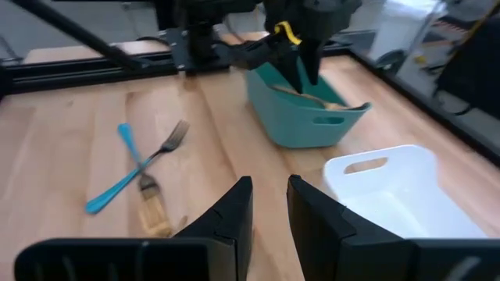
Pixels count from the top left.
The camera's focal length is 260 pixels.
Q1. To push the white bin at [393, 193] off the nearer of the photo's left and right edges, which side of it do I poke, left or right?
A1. left

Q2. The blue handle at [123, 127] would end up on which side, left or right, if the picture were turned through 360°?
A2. left

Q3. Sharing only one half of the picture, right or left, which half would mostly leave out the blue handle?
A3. right

